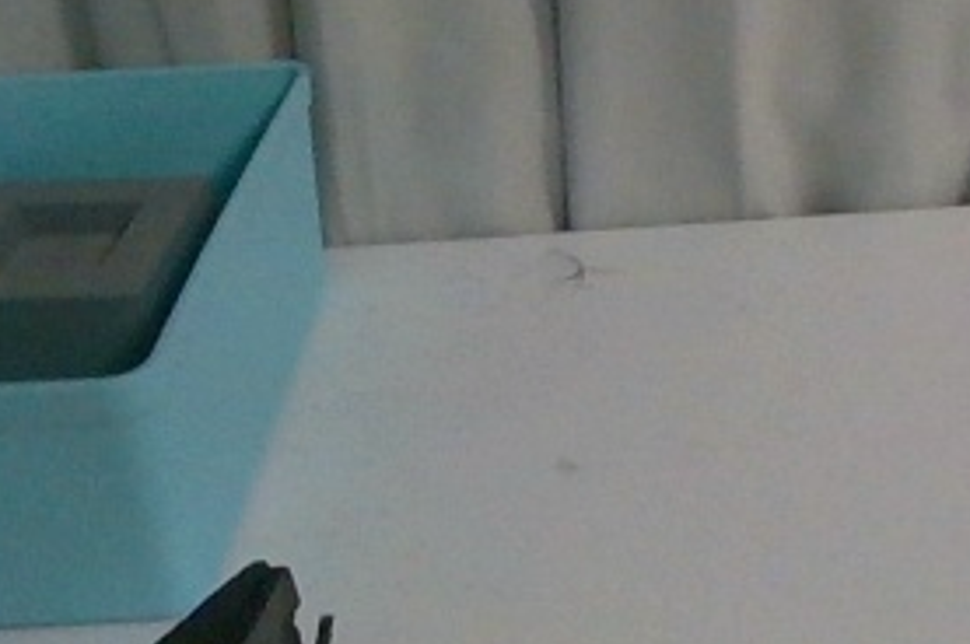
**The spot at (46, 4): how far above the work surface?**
13.0 centimetres

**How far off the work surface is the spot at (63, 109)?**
9.0 centimetres

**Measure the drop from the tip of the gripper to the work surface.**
26.8 centimetres

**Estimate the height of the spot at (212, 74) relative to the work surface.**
10.4 centimetres

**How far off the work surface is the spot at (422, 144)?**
5.4 centimetres

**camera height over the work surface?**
34.0 centimetres

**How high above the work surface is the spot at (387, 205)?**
2.2 centimetres

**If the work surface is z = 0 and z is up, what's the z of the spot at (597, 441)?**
0.0 centimetres

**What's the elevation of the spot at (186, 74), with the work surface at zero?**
10.4 centimetres

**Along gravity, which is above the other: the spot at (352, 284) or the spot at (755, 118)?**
the spot at (755, 118)

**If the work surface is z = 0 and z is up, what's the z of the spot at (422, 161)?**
4.4 centimetres

